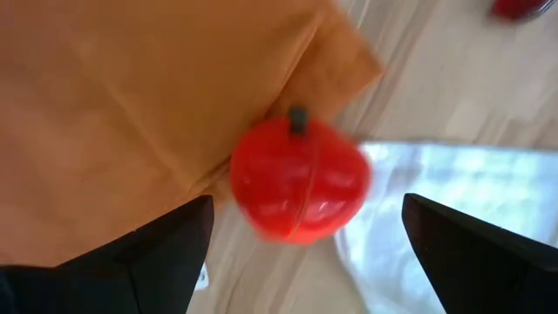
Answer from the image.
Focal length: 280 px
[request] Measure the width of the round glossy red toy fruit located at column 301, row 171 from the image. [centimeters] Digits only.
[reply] 5.1
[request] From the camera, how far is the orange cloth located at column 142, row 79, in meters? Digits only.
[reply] 0.147
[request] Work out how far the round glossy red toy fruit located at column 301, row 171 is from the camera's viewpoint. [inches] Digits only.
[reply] 4.2
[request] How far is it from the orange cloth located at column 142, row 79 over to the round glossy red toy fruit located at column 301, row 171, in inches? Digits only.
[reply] 4.0
